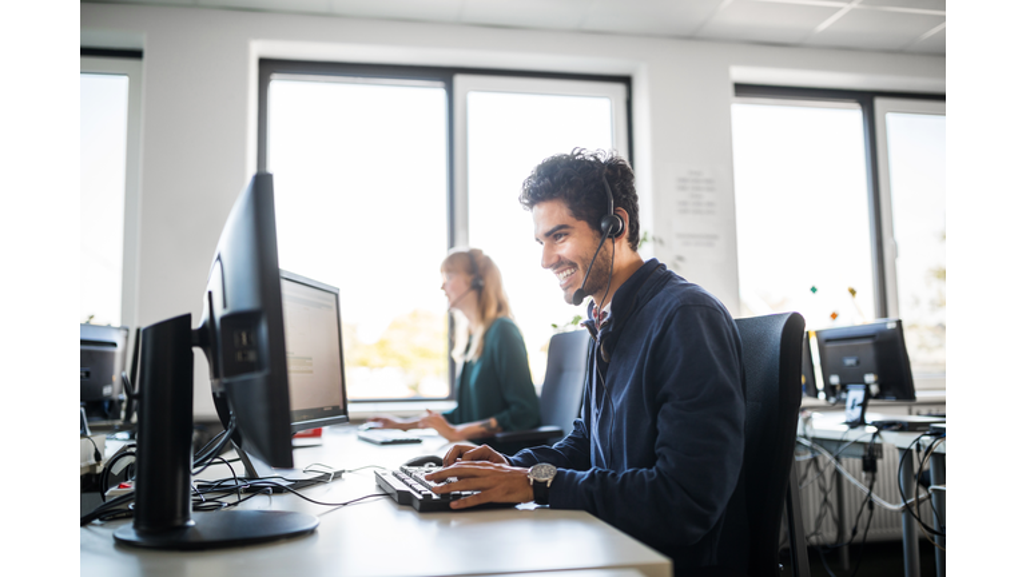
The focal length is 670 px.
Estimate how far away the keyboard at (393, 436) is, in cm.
215.6
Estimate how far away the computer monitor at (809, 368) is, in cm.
297.9
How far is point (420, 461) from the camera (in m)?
1.41
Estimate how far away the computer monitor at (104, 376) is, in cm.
224.4
